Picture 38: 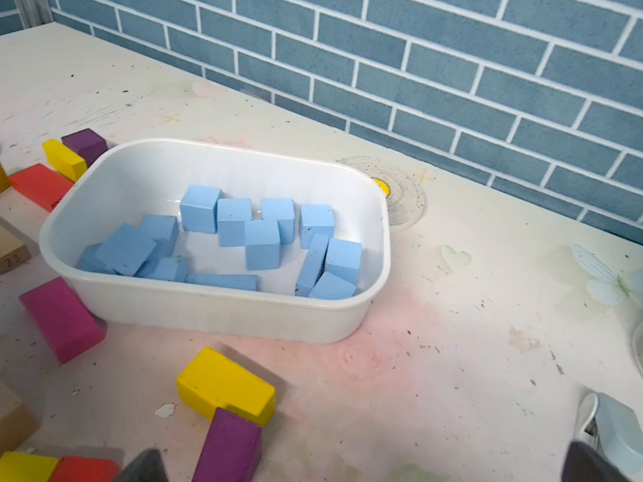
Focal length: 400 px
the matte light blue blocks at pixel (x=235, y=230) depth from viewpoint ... 38 centimetres
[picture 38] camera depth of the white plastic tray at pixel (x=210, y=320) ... 31 centimetres
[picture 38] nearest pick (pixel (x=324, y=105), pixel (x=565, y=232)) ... pixel (x=565, y=232)
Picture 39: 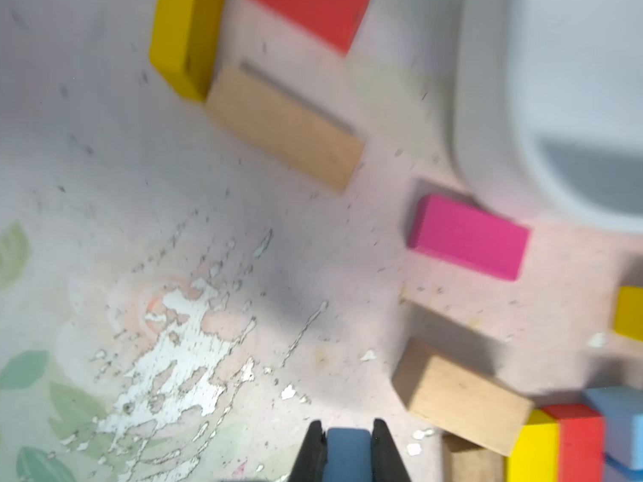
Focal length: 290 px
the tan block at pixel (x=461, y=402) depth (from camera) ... 13 centimetres
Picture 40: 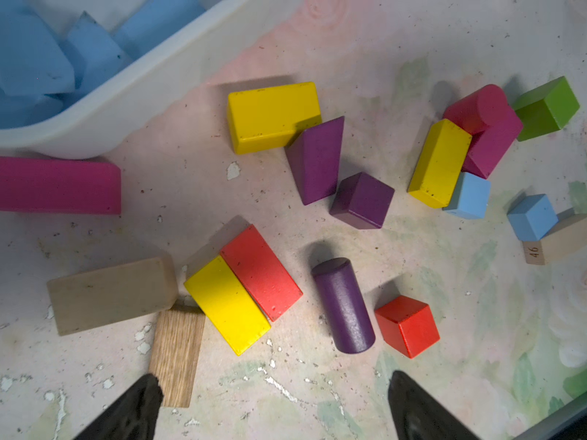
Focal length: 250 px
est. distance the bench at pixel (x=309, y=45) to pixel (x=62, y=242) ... 21 centimetres
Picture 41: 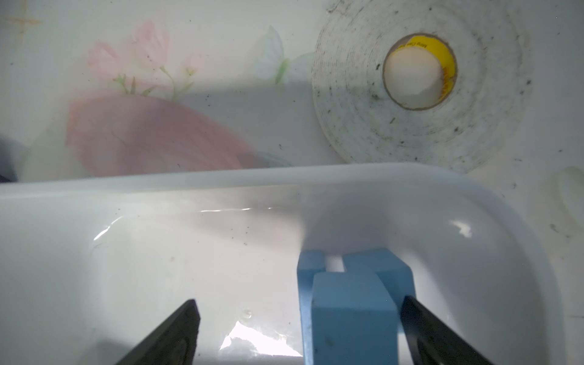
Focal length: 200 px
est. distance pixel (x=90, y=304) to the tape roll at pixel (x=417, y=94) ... 25 centimetres
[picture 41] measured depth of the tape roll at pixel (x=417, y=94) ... 13 centimetres
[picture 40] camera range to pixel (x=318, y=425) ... 19 centimetres
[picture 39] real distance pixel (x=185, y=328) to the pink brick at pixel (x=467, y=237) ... 15 centimetres
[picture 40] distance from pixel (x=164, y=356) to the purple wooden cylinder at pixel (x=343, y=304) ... 12 centimetres
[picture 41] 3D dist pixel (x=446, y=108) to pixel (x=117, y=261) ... 23 centimetres
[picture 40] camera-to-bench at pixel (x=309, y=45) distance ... 20 centimetres
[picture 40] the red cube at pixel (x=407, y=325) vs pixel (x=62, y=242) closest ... pixel (x=62, y=242)
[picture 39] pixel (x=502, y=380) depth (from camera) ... 16 centimetres
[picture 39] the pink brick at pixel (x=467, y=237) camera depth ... 14 centimetres
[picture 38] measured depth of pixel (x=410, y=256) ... 41 centimetres
